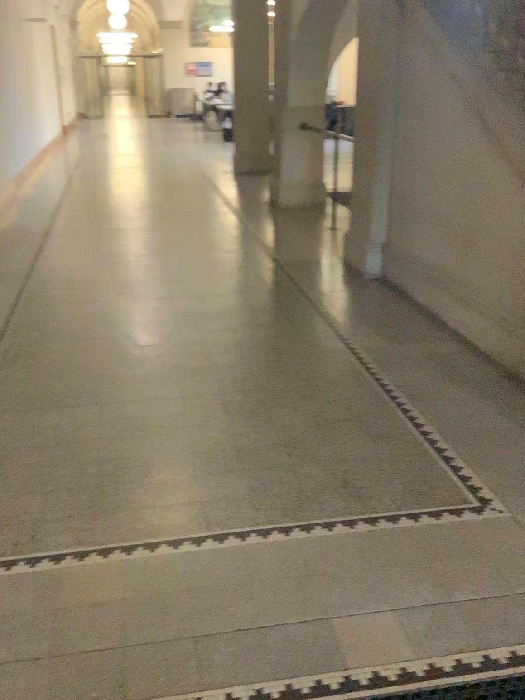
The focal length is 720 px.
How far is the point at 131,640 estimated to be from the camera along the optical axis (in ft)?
6.78

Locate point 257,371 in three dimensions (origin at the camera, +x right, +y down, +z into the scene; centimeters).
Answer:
(-3, 12, 395)

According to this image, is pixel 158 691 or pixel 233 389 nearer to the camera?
pixel 158 691

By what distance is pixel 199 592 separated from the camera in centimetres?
226

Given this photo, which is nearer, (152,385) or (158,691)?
(158,691)

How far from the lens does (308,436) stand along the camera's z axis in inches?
128

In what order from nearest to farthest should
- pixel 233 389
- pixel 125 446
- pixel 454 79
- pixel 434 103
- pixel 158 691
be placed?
pixel 158 691, pixel 125 446, pixel 233 389, pixel 454 79, pixel 434 103

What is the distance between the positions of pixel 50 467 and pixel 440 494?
1.59 meters

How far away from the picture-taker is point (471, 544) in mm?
2485

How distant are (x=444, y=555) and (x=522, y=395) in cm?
147

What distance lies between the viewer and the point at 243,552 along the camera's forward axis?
2.46 metres

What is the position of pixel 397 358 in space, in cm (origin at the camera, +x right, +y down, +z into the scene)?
(76, 5, 412)

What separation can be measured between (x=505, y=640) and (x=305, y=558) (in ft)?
2.20

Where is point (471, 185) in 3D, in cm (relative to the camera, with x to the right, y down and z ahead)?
(120, -94, 418)

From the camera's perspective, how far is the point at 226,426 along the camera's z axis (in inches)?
132

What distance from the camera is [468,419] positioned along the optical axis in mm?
3385

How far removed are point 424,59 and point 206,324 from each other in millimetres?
2246

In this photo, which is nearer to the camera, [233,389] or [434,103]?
[233,389]

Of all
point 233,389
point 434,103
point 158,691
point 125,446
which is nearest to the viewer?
point 158,691

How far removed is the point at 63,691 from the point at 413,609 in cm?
103

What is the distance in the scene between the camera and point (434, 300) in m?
4.77

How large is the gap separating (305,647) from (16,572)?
0.98 metres

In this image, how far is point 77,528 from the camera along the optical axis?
2.59 metres
